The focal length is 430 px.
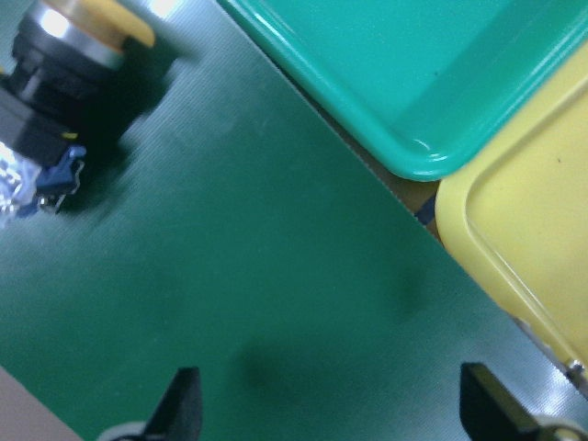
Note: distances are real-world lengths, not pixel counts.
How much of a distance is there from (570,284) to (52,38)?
0.874 feet

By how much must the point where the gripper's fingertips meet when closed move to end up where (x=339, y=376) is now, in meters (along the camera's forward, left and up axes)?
(0.004, -0.005, -0.002)

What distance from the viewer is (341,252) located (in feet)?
0.52

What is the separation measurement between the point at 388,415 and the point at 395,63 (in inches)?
6.49

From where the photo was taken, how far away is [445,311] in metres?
0.16

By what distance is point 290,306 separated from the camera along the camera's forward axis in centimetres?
16.1

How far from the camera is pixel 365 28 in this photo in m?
0.21

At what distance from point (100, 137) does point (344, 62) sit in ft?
0.41

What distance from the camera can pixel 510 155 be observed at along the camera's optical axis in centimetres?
22.8

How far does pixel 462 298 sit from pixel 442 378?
33mm

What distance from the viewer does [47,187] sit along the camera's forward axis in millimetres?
133

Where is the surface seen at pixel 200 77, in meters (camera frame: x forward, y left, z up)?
(0.151, 0.033, 0.051)

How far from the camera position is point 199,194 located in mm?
155

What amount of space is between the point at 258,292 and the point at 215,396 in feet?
0.14

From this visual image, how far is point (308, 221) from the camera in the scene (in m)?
0.16

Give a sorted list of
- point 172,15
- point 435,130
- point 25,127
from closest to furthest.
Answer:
point 25,127, point 172,15, point 435,130

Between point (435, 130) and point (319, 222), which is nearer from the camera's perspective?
point (319, 222)

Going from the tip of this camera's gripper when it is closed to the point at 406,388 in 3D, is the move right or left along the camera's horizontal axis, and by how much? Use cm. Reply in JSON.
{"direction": "right", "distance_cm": 3.1}

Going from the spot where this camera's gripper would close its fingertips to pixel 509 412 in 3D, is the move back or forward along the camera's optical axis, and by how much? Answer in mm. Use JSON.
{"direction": "back", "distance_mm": 48}

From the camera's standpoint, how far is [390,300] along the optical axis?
162 millimetres

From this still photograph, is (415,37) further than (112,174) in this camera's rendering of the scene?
Yes

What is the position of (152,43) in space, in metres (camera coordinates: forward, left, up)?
(0.149, 0.050, 0.062)

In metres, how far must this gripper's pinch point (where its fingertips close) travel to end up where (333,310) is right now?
0.03

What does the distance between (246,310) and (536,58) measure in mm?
173

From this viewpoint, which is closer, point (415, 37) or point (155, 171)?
point (155, 171)

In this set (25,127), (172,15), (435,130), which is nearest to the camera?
(25,127)

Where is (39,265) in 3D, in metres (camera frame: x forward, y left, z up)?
(0.156, 0.094, -0.016)
